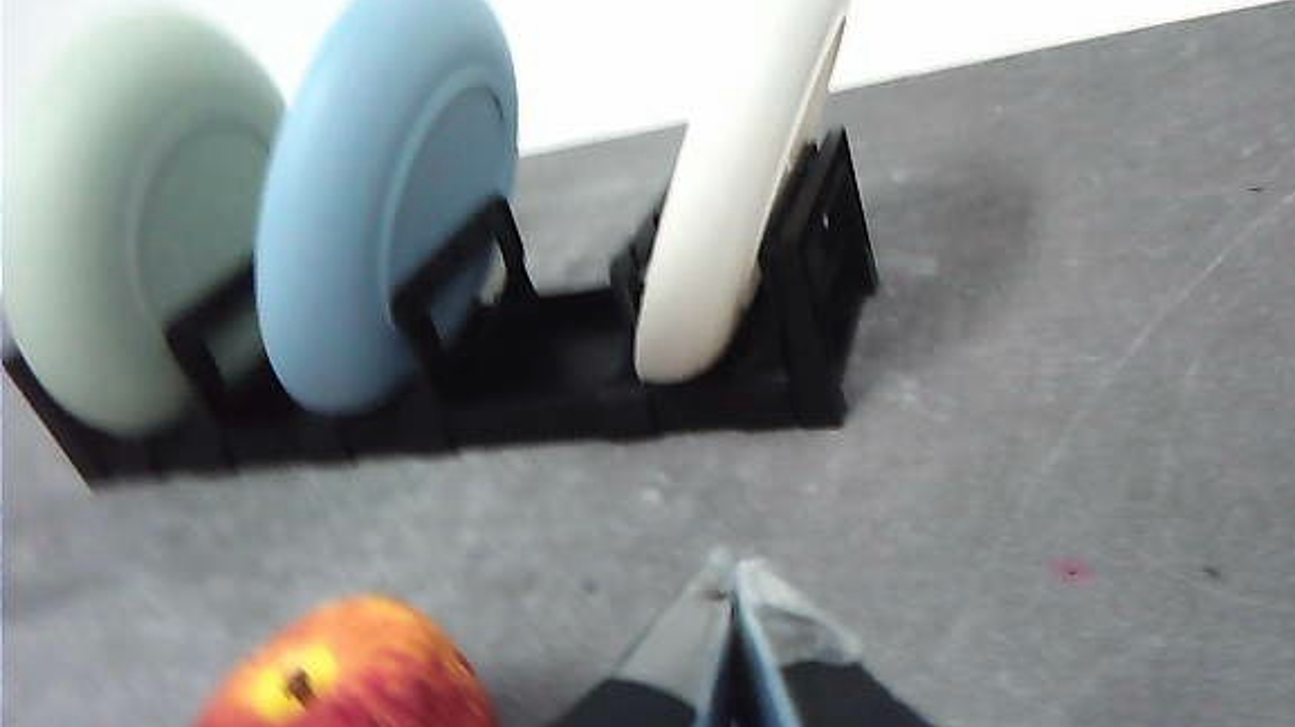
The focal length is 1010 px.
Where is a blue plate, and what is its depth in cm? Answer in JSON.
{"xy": [400, 124], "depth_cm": 35.7}
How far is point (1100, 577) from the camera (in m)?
0.295
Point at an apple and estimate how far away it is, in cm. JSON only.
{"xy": [362, 694], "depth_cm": 23.8}
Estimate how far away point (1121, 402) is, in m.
0.359
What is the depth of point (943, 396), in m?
0.392
